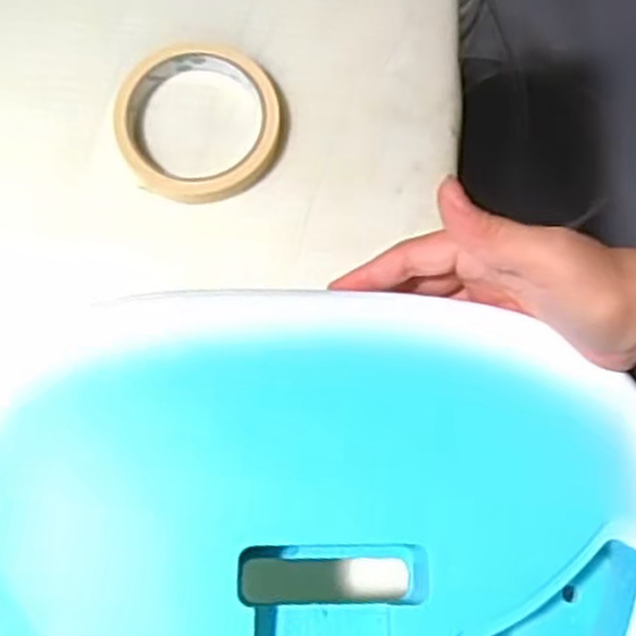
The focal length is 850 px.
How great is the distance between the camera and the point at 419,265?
1.260ft

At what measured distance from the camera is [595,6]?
1326 mm

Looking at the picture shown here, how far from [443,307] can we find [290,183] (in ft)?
0.506

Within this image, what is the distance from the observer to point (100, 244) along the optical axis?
0.497 m

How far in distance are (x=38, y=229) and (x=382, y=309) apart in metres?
0.228

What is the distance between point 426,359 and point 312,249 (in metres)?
0.140

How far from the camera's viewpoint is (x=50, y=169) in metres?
0.510

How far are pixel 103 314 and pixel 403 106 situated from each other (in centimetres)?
24.7

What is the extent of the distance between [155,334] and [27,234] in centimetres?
17.5

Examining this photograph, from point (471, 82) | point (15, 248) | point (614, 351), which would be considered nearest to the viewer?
point (614, 351)

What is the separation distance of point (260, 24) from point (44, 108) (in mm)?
140

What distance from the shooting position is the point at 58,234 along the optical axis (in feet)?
1.629

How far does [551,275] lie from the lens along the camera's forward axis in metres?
0.331

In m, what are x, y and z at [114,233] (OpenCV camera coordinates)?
(-0.118, -0.049, 0.500)

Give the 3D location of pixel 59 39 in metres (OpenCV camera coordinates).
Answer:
(-0.156, -0.169, 0.528)

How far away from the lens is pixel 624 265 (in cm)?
33.9

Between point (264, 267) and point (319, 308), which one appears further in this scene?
point (264, 267)

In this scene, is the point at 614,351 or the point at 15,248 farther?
the point at 15,248

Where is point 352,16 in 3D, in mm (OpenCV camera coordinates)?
(22, -187, 533)

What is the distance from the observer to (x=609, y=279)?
33.2 centimetres

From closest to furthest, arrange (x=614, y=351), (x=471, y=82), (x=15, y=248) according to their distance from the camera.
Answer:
1. (x=614, y=351)
2. (x=15, y=248)
3. (x=471, y=82)

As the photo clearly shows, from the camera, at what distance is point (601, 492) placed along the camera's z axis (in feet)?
1.195
